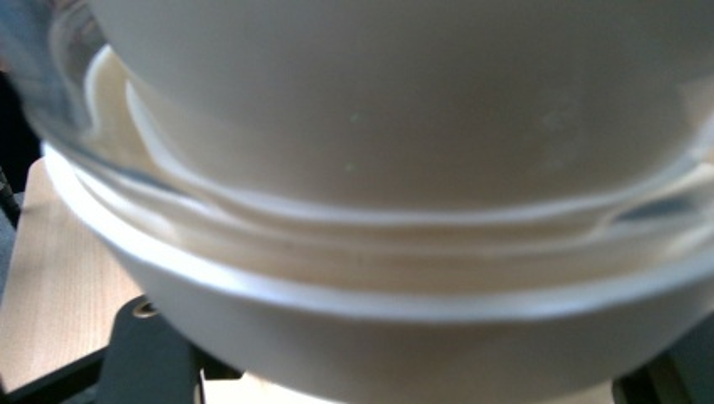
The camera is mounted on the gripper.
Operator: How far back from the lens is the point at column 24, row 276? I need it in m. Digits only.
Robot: 0.263
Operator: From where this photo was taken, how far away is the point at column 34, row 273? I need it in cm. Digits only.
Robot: 26.4
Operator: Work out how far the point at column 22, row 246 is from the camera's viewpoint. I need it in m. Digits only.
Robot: 0.286
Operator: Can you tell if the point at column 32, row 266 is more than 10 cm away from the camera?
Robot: Yes.
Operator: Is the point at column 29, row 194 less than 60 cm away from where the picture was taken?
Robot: Yes.
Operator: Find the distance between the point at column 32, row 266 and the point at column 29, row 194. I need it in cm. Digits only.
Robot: 10.9
